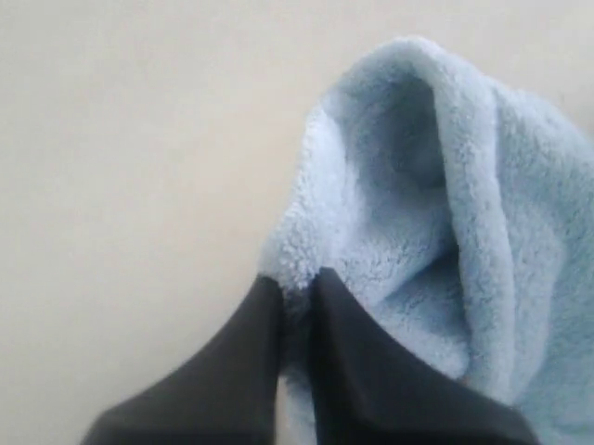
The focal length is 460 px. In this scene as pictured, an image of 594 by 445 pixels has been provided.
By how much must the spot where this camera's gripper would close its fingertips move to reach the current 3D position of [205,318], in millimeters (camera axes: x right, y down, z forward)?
(-47, 27, 112)

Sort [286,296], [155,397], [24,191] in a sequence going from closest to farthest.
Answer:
[155,397] < [286,296] < [24,191]

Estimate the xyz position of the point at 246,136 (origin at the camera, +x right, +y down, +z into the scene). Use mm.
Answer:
(-28, -38, 263)

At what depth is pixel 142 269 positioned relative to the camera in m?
0.239

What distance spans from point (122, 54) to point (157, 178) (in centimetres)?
8.5

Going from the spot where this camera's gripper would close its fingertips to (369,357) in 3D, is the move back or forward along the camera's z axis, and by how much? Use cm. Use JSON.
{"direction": "back", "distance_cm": 4.5}

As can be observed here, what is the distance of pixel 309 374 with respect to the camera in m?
0.108

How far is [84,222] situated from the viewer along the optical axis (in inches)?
9.72

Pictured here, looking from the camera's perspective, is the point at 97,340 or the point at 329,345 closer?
the point at 329,345

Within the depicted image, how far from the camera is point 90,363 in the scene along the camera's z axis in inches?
8.84

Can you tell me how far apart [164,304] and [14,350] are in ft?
0.245

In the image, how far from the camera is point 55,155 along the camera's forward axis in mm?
259

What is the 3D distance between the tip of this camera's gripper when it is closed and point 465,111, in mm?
83

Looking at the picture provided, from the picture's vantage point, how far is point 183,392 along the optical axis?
0.061 m

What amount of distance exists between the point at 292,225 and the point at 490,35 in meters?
0.227

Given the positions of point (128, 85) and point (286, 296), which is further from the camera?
point (128, 85)

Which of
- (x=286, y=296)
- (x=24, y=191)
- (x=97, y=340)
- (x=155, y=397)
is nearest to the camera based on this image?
(x=155, y=397)

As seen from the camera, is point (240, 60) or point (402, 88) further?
point (240, 60)

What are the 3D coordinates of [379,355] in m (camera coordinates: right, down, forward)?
(0.014, 0.025, 0.075)

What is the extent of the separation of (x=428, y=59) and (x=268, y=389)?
0.120m

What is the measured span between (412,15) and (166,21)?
0.154 meters

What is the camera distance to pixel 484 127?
0.144 meters

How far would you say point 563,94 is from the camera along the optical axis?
273 mm

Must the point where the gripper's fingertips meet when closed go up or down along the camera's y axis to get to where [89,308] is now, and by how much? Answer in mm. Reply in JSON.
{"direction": "down", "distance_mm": 22}

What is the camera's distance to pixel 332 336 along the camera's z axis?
0.269 feet

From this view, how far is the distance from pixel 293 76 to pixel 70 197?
0.144m

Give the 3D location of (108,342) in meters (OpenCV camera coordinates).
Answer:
(-0.092, 0.069, 0.228)
